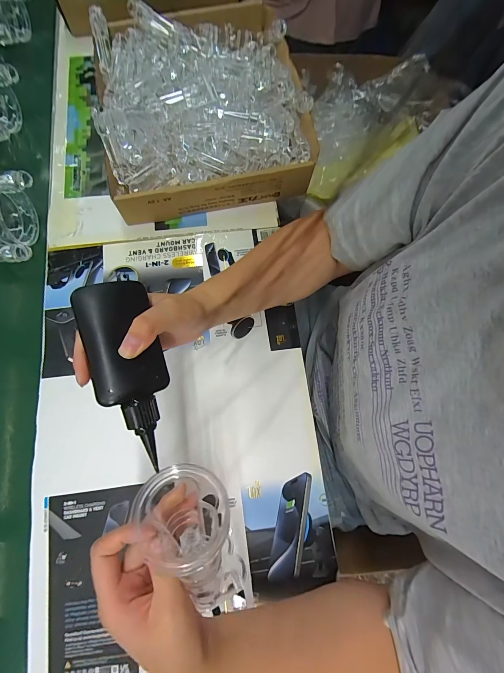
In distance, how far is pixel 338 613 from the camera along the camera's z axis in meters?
0.280

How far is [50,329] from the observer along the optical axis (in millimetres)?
384

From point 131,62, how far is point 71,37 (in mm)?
210

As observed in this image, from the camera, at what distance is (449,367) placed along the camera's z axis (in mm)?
241

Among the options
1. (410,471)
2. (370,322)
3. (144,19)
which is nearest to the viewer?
(410,471)

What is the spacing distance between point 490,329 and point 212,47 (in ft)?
1.753

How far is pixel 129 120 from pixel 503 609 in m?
0.574

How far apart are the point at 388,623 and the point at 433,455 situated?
0.170m

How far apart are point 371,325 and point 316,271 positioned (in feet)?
0.349

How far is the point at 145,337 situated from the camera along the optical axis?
0.214 m

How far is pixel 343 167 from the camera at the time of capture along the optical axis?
624 mm

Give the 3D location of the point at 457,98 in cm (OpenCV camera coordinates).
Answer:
(35.2, -41.2, 53.8)

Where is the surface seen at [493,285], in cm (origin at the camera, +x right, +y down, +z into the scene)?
(16.2, -3.4, 21.1)

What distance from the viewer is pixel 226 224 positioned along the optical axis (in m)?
0.432

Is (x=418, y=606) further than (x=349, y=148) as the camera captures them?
No

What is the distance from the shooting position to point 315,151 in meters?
0.406

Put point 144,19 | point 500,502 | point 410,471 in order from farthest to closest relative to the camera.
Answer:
point 144,19, point 410,471, point 500,502

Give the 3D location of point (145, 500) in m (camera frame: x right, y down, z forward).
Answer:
(-0.078, 0.119, 0.212)

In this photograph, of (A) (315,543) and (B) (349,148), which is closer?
(A) (315,543)

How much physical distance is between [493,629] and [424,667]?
0.079 m

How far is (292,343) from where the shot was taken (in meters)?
0.394

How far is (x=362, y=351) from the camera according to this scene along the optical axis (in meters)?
0.310
